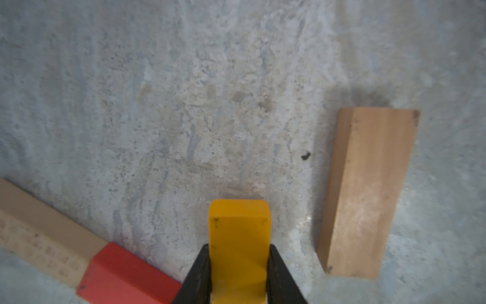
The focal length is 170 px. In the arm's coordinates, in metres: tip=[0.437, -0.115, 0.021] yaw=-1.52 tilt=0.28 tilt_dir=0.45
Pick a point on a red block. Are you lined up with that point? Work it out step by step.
Red block: pixel (126, 273)
Going straight down, the gripper lands at: (239, 251)
Gap right in the image ≈ -0.063 m
Gap up in the image ≈ -0.011 m
Image right, in the arm's axes = (cos(yaw), sin(yaw)) = (cos(-1.52), sin(-1.52)) = (0.051, -0.999)
Image up, in the arm's axes = (-sin(yaw), cos(yaw)) = (0.999, 0.051)
Move = gap right × image right + gap up × image up = -0.063 × (0.051, -0.999) + (-0.011) × (0.999, 0.051) = (-0.014, 0.062) m
Goal = tip + move = (0.437, -0.115) + (-0.014, 0.062) = (0.423, -0.053) m
Distance to move = √((-0.014)² + 0.062²) = 0.064 m
Lined up (within 0.02 m)? 0.064 ≥ 0.02, so no
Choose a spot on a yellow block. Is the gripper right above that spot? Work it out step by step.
Yellow block: pixel (239, 226)
Going straight down, the gripper lands at: (239, 251)
Gap right in the image ≈ 0.002 m
Gap up in the image ≈ 0.025 m
Image right, in the arm's axes = (cos(yaw), sin(yaw)) = (cos(-1.52), sin(-1.52)) = (0.051, -0.999)
Image up, in the arm's axes = (-sin(yaw), cos(yaw)) = (0.999, 0.051)
Move = gap right × image right + gap up × image up = 0.002 × (0.051, -0.999) + 0.025 × (0.999, 0.051) = (0.025, -0.001) m
Goal = tip + move = (0.437, -0.115) + (0.025, -0.001) = (0.462, -0.116) m
Distance to move = √(0.025² + (-0.001)²) = 0.025 m
Lined up (within 0.02 m)? 0.025 ≥ 0.02, so no
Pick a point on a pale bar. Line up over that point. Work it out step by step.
Pale bar: pixel (39, 232)
Going straight down, the gripper lands at: (239, 251)
Gap right in the image ≈ -0.105 m
Gap up in the image ≈ 0.013 m
Image right, in the arm's axes = (cos(yaw), sin(yaw)) = (cos(-1.52), sin(-1.52)) = (0.051, -0.999)
Image up, in the arm's axes = (-sin(yaw), cos(yaw)) = (0.999, 0.051)
Move = gap right × image right + gap up × image up = -0.105 × (0.051, -0.999) + 0.013 × (0.999, 0.051) = (0.008, 0.106) m
Goal = tip + move = (0.437, -0.115) + (0.008, 0.106) = (0.445, -0.009) m
Distance to move = √(0.008² + 0.106²) = 0.106 m
Lined up before moving (within 0.02 m)? 0.106 ≥ 0.02, so no
